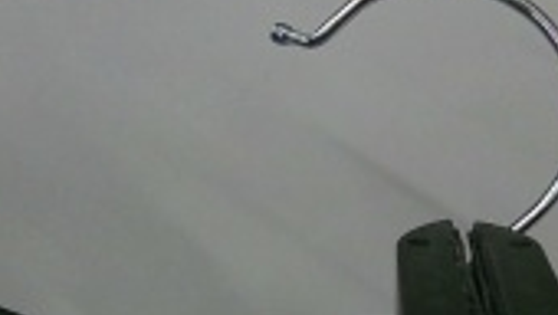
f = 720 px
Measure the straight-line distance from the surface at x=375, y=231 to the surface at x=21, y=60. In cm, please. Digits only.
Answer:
10.8
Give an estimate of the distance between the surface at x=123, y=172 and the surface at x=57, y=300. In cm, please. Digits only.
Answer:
3.5
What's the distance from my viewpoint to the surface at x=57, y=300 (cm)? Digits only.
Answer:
16.7
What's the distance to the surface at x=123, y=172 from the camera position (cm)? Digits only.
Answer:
18.4
